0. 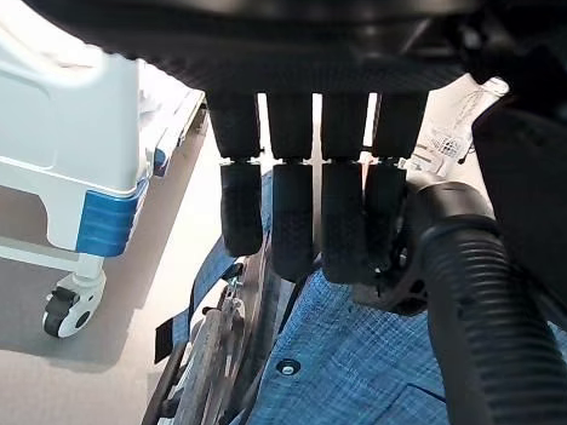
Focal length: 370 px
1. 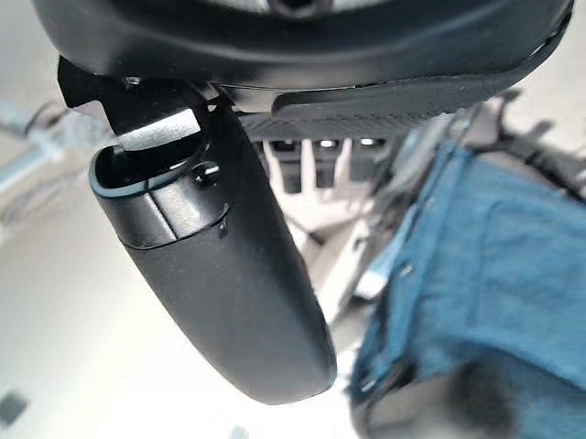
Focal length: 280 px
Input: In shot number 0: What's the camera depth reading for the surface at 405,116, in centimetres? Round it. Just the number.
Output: 10
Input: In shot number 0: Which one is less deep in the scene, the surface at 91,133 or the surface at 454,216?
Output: surface at 454,216
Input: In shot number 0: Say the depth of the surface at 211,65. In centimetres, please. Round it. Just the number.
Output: 6
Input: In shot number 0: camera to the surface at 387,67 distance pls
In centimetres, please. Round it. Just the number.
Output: 6
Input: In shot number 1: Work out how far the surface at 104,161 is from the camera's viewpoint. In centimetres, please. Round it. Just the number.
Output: 6
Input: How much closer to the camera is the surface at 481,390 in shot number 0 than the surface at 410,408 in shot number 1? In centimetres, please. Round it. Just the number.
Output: 18
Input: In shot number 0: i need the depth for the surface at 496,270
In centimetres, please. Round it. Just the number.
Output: 7
